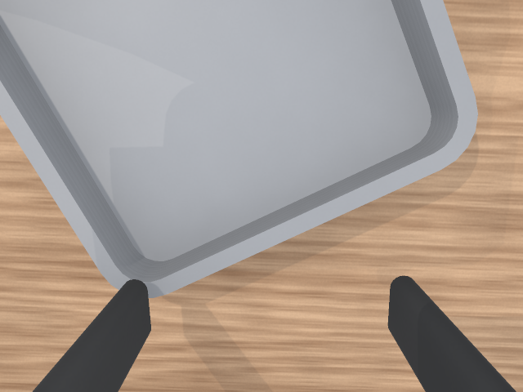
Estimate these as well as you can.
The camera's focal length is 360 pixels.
> Is point (x=15, y=46) leftwards compared to the claw?
A) No
B) Yes
B
> tcp to the tray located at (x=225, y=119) along the approach axis, how far
Give it in inches.
0.8 in
> Tell me how far into the scene point (x=512, y=345) sits, measured from the camera.
A) 3.5 in
B) 5.8 in
B
